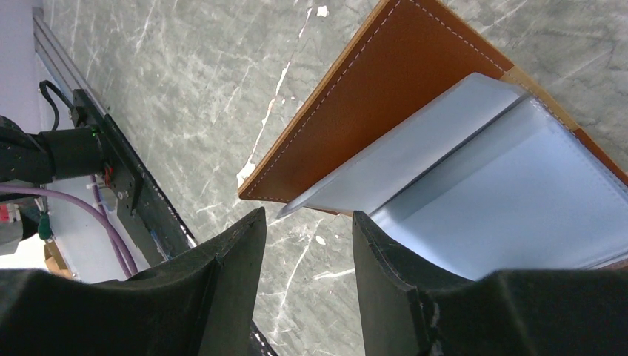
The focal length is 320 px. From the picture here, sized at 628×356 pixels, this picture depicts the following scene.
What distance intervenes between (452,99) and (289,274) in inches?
7.13

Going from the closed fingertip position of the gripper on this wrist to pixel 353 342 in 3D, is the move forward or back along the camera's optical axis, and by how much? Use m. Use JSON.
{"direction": "forward", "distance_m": 0.073}

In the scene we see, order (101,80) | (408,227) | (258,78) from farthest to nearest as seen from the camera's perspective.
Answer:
1. (101,80)
2. (258,78)
3. (408,227)

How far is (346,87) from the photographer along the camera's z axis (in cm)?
10.4

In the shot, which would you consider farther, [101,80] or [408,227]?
[101,80]

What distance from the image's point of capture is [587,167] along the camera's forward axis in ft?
0.375

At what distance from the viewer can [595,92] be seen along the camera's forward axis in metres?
0.117

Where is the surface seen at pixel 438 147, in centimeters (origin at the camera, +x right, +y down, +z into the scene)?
(5.3, -1.3, 14.4)

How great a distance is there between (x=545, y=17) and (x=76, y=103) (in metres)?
0.553

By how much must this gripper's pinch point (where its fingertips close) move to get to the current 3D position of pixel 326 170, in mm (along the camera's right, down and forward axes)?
(8, -21, -10)

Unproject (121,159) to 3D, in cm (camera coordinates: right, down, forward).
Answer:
(-24.6, -2.1, 39.6)

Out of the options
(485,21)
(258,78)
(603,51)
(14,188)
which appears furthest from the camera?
(14,188)

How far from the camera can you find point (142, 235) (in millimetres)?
416

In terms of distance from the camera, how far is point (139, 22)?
1.045 ft

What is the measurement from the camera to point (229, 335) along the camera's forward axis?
89 mm

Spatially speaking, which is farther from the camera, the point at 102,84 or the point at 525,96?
the point at 102,84

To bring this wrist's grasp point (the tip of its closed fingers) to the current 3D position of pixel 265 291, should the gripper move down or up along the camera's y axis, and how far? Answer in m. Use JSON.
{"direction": "down", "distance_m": 0.081}

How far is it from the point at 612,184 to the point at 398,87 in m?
0.082

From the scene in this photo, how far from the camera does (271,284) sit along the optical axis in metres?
0.269

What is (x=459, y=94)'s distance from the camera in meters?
0.120

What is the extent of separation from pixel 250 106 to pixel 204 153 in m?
0.082

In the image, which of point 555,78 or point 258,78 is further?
point 258,78

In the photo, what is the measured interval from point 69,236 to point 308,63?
2.582 feet

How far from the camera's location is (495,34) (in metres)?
0.132

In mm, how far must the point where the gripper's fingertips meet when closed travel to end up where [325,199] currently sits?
12

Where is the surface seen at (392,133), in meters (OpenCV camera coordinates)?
(0.029, -0.017, 0.129)

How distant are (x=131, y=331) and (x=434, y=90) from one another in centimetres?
11.4
